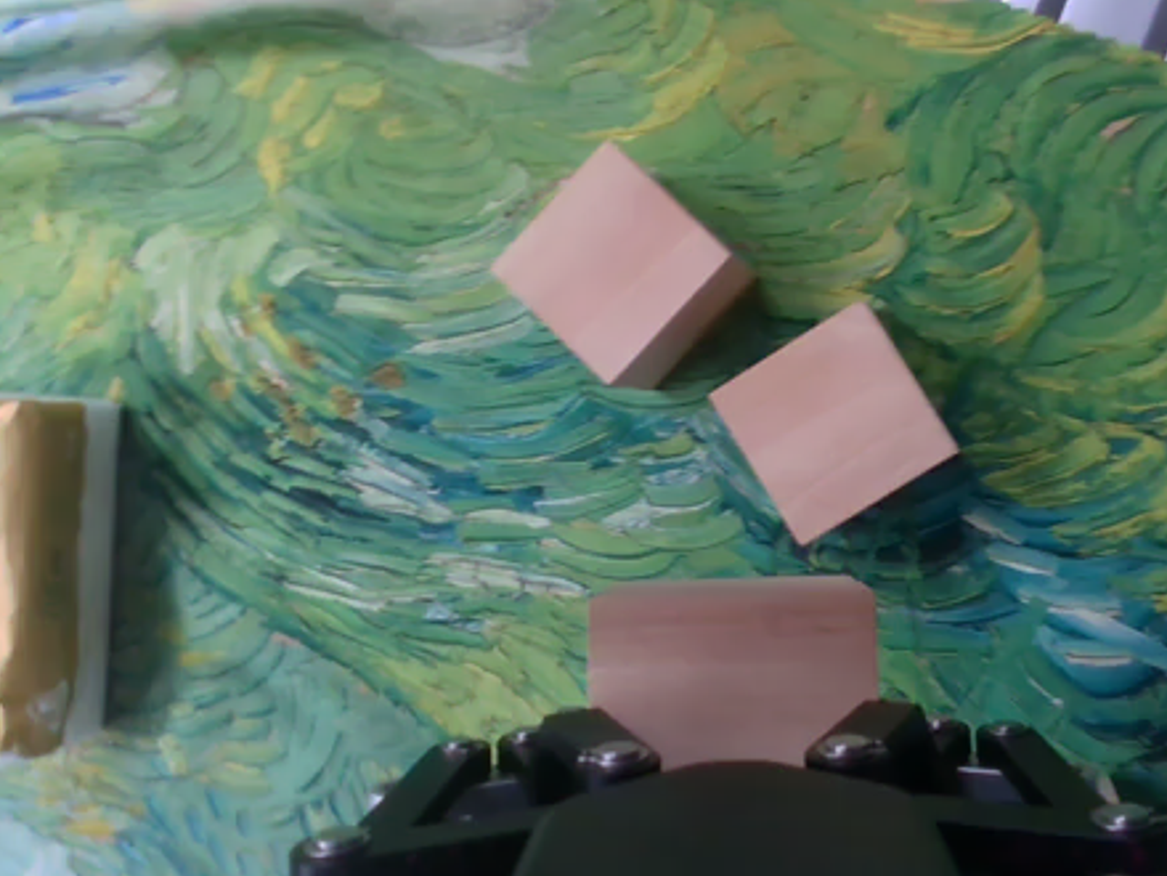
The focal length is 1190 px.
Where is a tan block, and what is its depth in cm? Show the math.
Location: (619, 269)
Edges: (560, 336), (682, 207)
Size in pixels = √((682 − 560)² + (336 − 207)²) = 178 px
True size ≈ 5.9 cm
Distance = focal length × true size ÷ size in pixels = 1190 × 5.9 ÷ 178 = 39.4 cm
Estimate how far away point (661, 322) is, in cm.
39.5
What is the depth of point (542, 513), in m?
0.461
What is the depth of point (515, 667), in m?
0.461
